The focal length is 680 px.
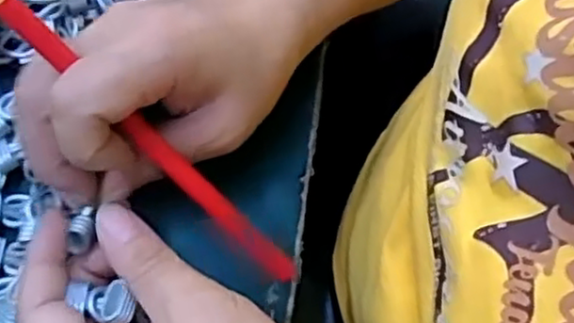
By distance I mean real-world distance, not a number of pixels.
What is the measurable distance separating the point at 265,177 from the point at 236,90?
2.89 inches

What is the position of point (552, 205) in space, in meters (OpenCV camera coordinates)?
(0.076, 0.012, 0.200)

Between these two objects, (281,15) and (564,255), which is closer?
(564,255)

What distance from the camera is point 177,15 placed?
24.0 centimetres

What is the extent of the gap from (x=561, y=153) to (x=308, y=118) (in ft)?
0.47

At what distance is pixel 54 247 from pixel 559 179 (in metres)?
0.17

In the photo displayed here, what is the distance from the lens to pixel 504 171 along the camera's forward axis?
0.21 meters

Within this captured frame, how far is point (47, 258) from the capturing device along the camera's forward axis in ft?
0.80

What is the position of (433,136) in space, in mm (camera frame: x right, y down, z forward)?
(54, -10, 254)

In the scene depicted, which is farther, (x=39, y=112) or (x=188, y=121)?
(x=188, y=121)

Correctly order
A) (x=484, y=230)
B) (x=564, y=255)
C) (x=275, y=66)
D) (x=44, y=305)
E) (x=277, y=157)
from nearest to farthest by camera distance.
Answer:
1. (x=564, y=255)
2. (x=484, y=230)
3. (x=44, y=305)
4. (x=275, y=66)
5. (x=277, y=157)

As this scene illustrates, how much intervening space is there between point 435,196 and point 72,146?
0.12 metres

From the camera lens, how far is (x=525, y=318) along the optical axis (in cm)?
18.8

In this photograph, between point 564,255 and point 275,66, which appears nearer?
point 564,255

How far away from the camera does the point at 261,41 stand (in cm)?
26.3

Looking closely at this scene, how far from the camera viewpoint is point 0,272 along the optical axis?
11.33 inches

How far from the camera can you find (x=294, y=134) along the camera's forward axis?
322 millimetres

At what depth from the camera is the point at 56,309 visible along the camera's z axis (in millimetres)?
236

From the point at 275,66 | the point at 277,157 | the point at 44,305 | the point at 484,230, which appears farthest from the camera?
the point at 277,157

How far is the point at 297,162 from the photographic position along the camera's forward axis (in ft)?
1.05

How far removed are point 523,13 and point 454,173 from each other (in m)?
0.06

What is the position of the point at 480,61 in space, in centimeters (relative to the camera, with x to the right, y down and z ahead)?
(6.5, -3.4, 22.9)

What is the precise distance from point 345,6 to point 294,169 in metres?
0.08
